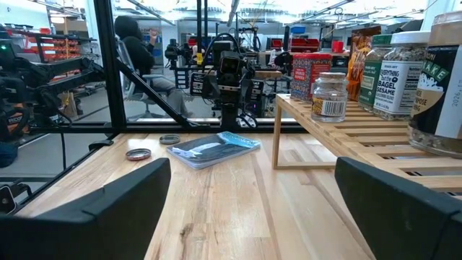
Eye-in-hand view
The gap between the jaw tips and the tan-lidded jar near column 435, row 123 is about 7.1in.
